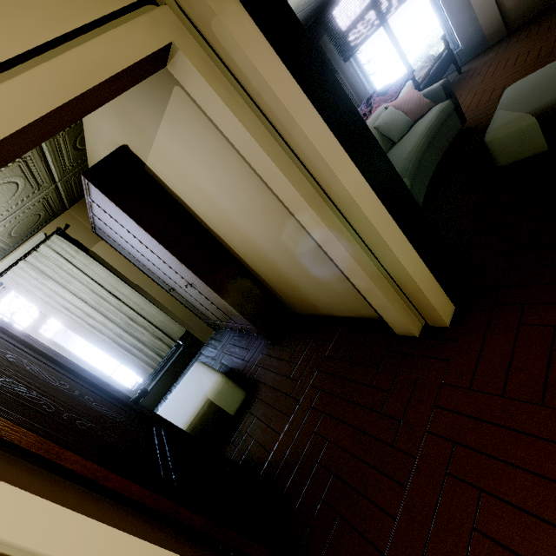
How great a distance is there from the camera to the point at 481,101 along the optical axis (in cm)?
384

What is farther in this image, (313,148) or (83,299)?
(83,299)

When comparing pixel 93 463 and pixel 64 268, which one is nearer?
pixel 93 463

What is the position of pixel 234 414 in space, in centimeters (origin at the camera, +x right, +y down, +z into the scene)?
(-42, 134, 273)

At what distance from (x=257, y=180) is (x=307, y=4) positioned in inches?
220

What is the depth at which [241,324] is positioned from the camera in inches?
131

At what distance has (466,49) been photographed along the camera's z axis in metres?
5.54

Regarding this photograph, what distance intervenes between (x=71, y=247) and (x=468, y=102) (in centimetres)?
607

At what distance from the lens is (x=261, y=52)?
119 cm

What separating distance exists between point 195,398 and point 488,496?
2.28 m

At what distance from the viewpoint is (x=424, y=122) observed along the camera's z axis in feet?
11.0

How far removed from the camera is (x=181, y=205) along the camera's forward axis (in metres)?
2.70

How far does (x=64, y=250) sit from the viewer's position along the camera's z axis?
374cm

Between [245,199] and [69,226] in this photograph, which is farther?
[69,226]

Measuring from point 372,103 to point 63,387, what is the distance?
6.76 m

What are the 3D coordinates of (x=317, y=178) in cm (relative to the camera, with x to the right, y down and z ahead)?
(21, -52, 145)

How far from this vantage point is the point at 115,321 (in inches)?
157

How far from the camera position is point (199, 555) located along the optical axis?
1102mm

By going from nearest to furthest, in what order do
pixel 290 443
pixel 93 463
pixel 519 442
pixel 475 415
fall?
pixel 93 463, pixel 519 442, pixel 475 415, pixel 290 443

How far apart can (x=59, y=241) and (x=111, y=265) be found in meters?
0.68

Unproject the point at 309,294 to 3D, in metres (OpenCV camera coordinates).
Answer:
(0.30, 0.16, 2.66)

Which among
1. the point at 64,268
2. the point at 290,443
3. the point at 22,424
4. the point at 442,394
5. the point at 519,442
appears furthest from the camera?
the point at 64,268

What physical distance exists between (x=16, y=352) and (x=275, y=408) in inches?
70.7
